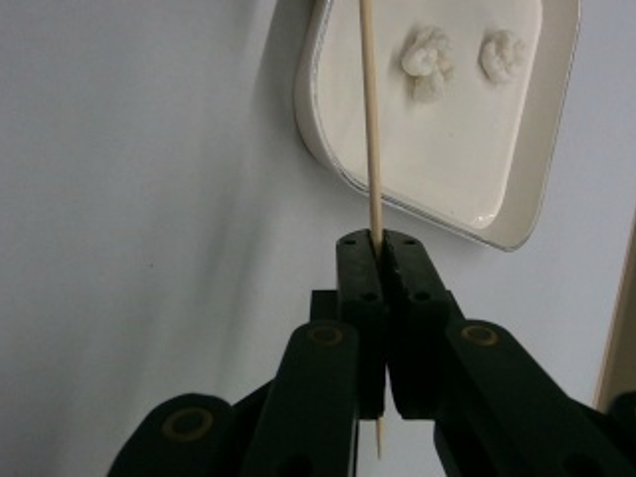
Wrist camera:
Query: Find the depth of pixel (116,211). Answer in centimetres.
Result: 10.6
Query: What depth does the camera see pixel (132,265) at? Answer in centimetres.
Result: 11.0
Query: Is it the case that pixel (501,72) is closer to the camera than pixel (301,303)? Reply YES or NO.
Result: NO
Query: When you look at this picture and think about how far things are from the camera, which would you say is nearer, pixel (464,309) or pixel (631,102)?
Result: pixel (464,309)
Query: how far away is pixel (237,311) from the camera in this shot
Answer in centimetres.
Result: 13.0
